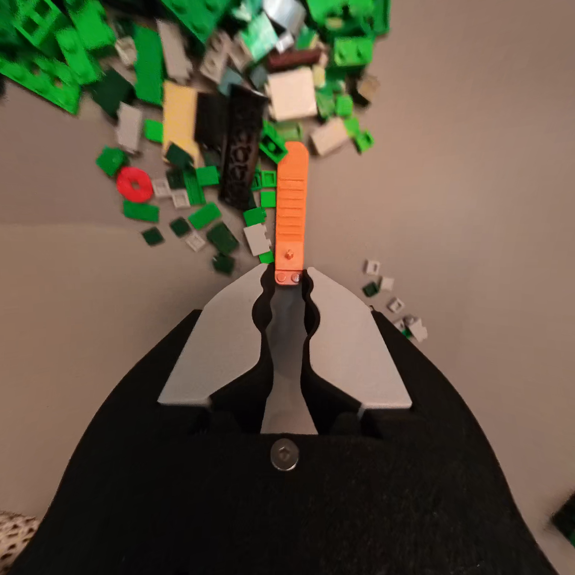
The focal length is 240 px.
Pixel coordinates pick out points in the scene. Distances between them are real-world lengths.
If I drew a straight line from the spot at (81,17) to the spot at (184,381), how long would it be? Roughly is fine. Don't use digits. fourteen centimetres
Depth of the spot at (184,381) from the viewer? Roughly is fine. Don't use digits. seven centimetres
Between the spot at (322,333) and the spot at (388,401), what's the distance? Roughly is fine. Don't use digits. three centimetres
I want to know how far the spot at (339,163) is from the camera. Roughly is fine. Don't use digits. thirteen centimetres
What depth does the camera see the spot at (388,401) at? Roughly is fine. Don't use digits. six centimetres
